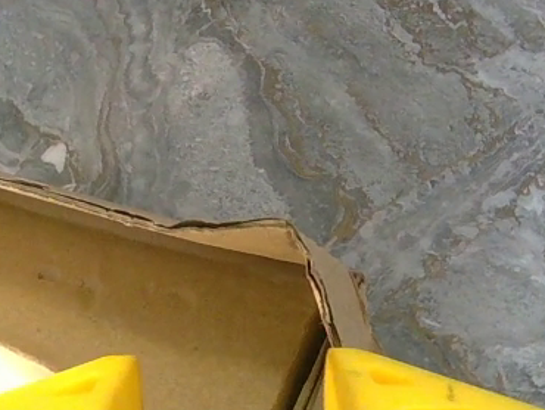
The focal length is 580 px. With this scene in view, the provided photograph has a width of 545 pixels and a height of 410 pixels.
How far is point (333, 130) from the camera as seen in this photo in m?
0.336

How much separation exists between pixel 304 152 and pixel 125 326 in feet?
0.689

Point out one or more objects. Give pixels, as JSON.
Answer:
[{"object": "creased end wall", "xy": [307, 294]}]

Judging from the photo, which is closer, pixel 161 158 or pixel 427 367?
pixel 427 367

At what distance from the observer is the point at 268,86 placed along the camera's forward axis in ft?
1.160

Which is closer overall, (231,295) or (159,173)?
(231,295)

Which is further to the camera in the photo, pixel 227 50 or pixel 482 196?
pixel 227 50

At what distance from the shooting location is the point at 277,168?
337mm

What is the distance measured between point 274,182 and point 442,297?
10.9cm

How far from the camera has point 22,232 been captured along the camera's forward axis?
172 mm

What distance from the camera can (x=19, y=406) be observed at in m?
0.073

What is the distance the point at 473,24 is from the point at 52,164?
27.8 cm

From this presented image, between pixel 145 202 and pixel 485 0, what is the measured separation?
0.235 m

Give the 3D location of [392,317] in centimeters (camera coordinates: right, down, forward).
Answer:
(6.0, 5.6, 30.0)

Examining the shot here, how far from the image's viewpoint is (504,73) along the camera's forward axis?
1.056 feet

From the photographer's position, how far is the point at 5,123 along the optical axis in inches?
15.58

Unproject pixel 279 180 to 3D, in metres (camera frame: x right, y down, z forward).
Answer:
(0.003, -0.014, 0.335)

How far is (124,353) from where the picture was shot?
0.138 meters
